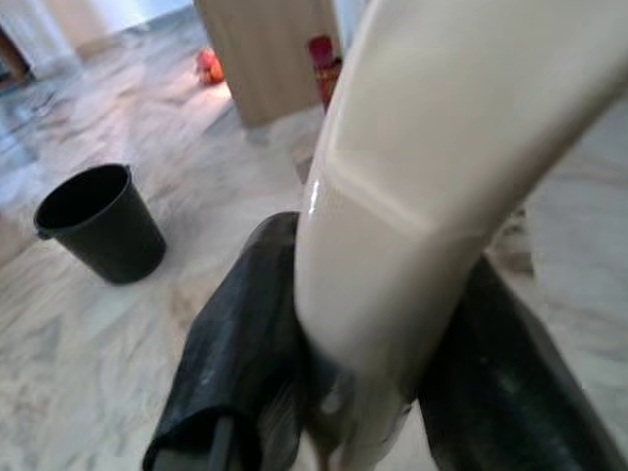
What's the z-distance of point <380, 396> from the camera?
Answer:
approx. 6.8 cm
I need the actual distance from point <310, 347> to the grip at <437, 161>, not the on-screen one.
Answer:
approx. 3.7 cm
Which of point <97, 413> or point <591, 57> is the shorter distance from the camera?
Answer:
point <591, 57>
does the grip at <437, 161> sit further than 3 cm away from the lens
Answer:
yes
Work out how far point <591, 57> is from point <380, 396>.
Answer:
approx. 5.7 cm
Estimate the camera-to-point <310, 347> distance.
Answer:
approx. 6.5 cm
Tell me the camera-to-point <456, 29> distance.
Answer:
approx. 6.5 cm
